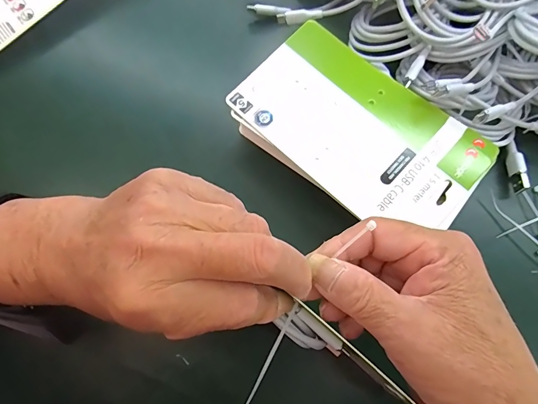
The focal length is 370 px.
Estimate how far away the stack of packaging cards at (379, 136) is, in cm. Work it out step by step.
Edges: (256, 67), (462, 207)
Real span ≈ 18.7 cm
Apparent span = √((462 − 256)² + (207 − 67)²) = 249 px
Distance from the camera = focal length × real span / apparent span = 370 × 18.7 / 249 = 27.8 cm
